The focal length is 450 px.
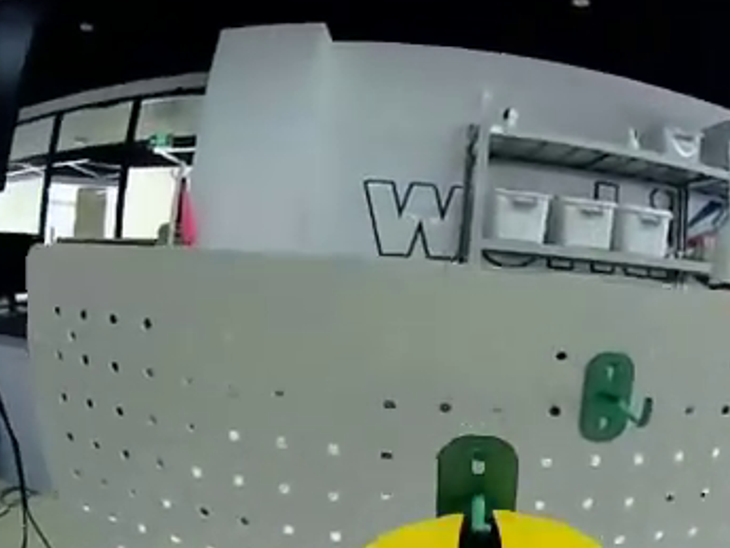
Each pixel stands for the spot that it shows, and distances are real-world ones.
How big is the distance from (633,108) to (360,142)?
5.933ft

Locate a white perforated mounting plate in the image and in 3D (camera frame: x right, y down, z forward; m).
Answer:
[320,460], at (-0.025, 0.088, 0.204)

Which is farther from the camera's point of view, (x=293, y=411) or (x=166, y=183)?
(x=166, y=183)

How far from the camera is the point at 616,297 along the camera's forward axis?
181mm

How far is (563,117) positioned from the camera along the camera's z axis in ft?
8.262

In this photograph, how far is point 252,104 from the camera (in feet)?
8.669

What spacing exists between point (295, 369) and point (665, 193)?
3133 millimetres

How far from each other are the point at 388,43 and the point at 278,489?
293.6cm

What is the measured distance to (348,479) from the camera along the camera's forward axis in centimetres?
20.2

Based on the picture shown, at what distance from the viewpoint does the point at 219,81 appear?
2.655 m

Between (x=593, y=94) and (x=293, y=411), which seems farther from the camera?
(x=593, y=94)

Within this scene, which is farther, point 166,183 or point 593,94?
point 166,183

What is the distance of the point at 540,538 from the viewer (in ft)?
0.258

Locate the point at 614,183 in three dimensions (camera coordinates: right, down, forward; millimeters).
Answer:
(1586, -624, 2546)

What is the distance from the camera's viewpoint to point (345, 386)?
0.658ft

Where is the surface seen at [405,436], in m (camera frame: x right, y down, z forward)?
(0.017, 0.075, 0.197)

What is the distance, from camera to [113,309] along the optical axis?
0.220m

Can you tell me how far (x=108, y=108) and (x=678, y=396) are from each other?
4468mm
